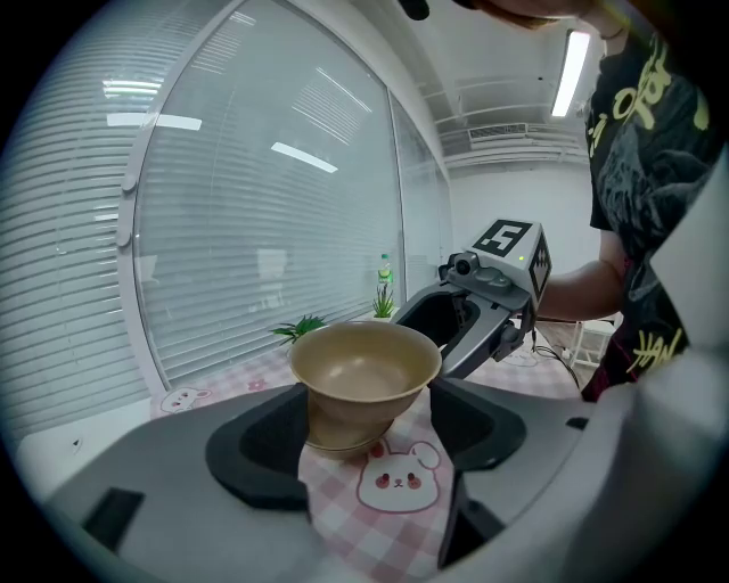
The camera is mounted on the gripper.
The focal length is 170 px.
Question: Which of the two, the bowl at [365, 371] or the surface at [434, 159], is further from the camera?
Answer: the surface at [434, 159]

Question: Tell me how far into the scene the surface at [393, 445] sits, measured from the camera. Round it.
Answer: 15 centimetres

Question: Depth of the surface at [250, 172] from the viewer? Round it.
Answer: 31 centimetres

Question: The surface at [483, 305] is how far from the camera? Round it.
Answer: 15 centimetres

